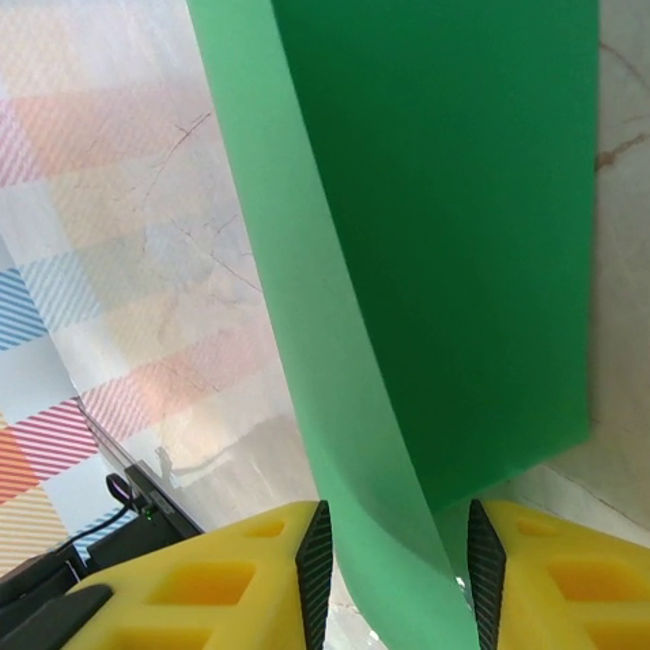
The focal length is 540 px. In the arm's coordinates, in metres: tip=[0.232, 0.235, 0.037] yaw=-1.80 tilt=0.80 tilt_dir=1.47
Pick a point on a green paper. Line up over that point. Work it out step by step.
Green paper: at (414, 167)
Where the gripper would land: (500, 443)
Offset right in the image ≈ -0.004 m
Offset up in the image ≈ 0.060 m
Image right, in the arm's axes = (cos(yaw), sin(yaw)) = (cos(-1.80), sin(-1.80)) = (-0.227, -0.974)
Image up, in the arm's axes = (-sin(yaw), cos(yaw)) = (0.974, -0.227)
Move = offset right * image right + offset up * image up = -0.004 * (-0.227, -0.974) + 0.060 * (0.974, -0.227) = (0.059, -0.010) m
New position = tip + move = (0.232, 0.235) + (0.059, -0.010) = (0.291, 0.225) m
Distance to move = sqrt(0.059^2 + (-0.010)^2) = 0.060 m
Lined up before moving (within 0.02 m)? 0.060 >= 0.02, so no
